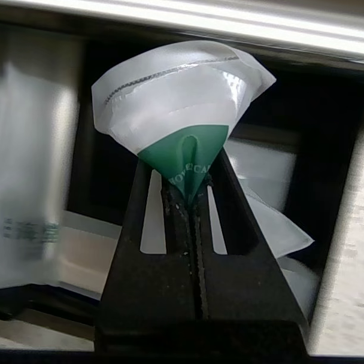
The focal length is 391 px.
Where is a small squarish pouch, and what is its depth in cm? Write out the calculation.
Location: (177, 97)
Endpoints: (135, 154), (213, 41)
Size in the image = sqrt((213 - 135)^2 + (154 - 41)^2) = 137 px
Real size: about 4.2 cm
Distance from the camera = focal length * real size / size in the image = 391 * 4.2 / 137 = 12.0 cm
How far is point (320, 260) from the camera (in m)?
0.160
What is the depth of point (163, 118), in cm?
11.2
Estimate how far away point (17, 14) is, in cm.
14.4
